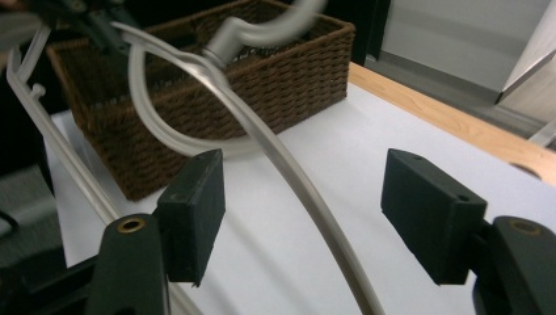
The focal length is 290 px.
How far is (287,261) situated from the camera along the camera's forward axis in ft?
0.95

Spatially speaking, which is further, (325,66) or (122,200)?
(325,66)

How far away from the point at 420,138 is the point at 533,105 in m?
1.54

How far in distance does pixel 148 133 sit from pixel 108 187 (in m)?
0.12

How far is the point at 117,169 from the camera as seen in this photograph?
0.32 metres

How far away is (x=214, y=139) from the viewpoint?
369mm

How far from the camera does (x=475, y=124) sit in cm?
45.8

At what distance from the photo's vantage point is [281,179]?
372 millimetres

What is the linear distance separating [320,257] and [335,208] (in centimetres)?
6.6

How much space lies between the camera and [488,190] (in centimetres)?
34.0

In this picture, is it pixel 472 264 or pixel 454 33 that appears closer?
pixel 472 264

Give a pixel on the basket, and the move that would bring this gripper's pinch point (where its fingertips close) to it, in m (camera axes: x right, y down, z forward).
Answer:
(276,79), offset (-0.010, -0.113, 0.268)

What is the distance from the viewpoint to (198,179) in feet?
0.26

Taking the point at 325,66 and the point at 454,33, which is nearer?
the point at 325,66

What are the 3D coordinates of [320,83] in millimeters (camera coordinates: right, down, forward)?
(67, -114, 434)

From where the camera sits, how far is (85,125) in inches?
11.29

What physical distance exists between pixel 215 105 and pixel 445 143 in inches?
12.67

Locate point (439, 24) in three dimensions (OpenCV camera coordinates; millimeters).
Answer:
(912, -749, 1578)
